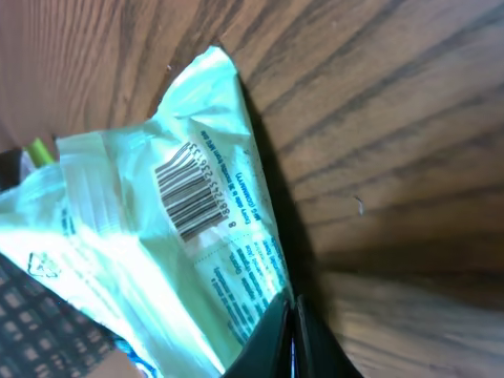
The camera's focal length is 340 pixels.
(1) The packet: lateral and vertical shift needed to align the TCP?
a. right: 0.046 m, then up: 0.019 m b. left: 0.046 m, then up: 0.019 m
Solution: b
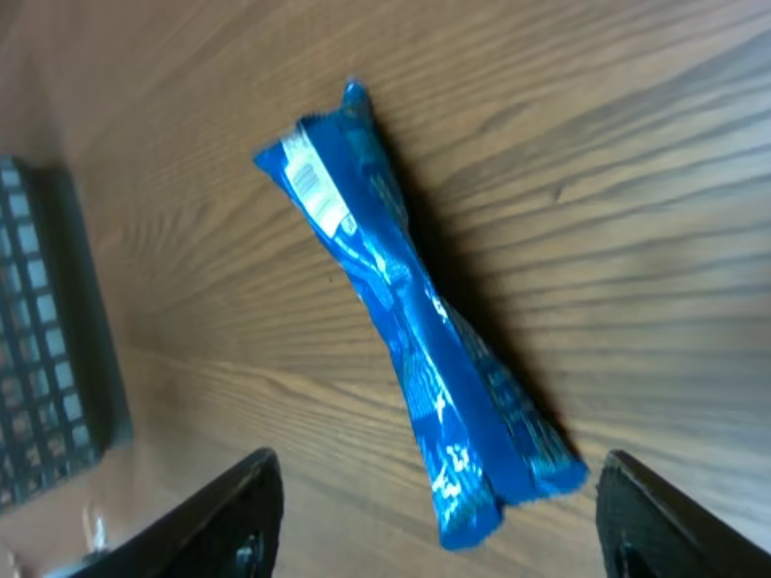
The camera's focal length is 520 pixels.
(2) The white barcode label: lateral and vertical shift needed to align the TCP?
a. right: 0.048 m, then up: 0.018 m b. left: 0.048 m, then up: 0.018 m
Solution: b
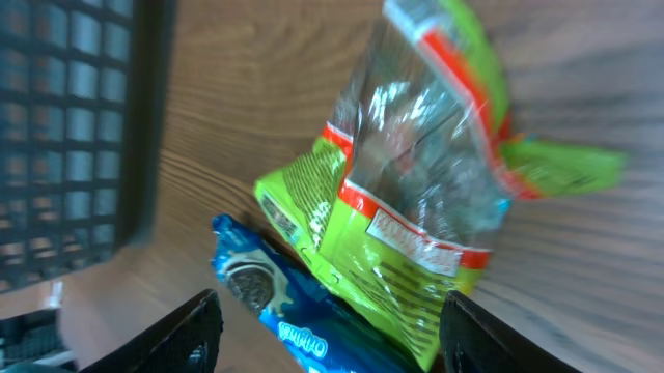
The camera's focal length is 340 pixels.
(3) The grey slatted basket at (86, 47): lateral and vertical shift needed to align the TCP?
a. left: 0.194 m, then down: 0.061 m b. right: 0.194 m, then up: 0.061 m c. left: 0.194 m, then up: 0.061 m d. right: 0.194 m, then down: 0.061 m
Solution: c
